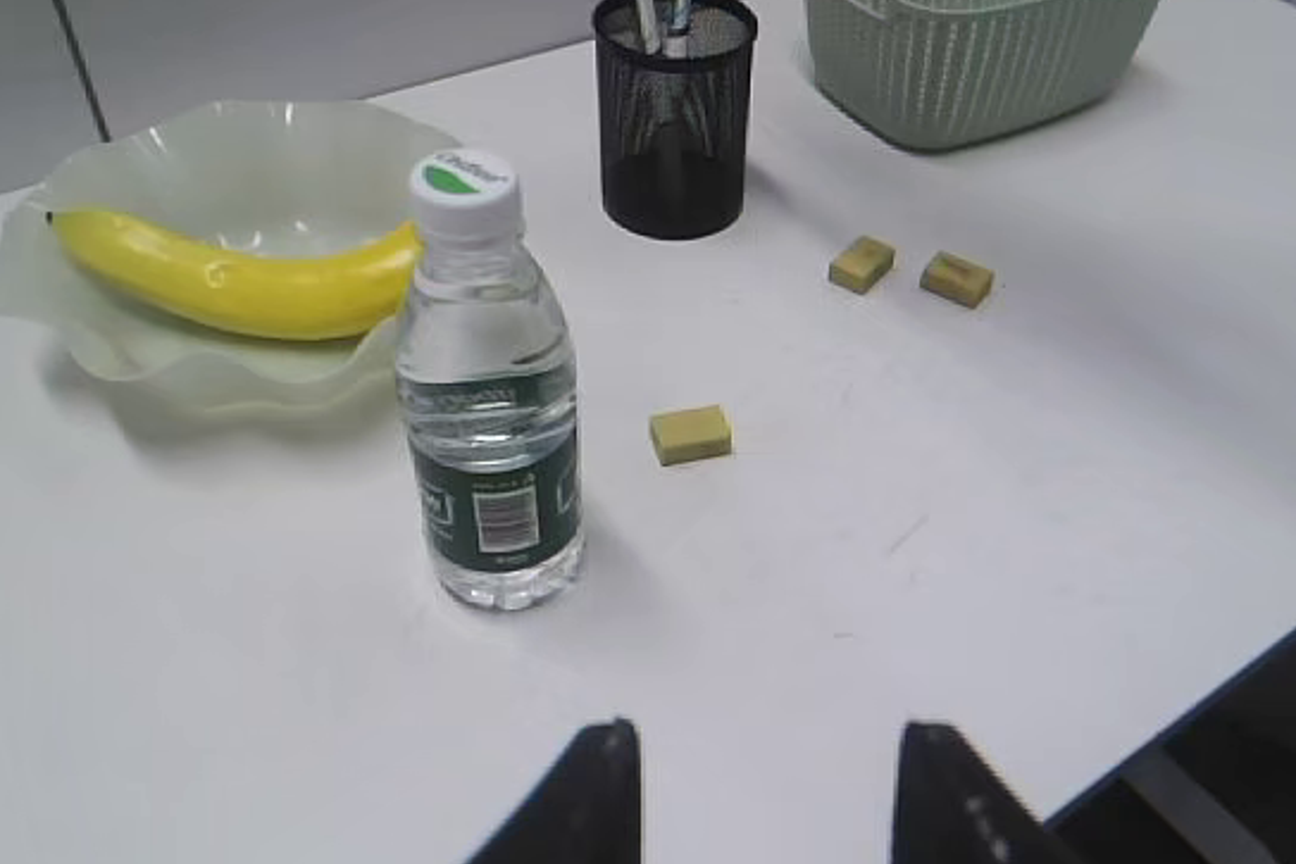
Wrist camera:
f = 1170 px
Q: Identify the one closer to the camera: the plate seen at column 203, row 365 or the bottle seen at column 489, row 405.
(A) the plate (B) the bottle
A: (B)
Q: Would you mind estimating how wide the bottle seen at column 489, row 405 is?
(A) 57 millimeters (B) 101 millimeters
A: (A)
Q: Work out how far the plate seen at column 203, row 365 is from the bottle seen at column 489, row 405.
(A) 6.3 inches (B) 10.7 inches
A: (A)
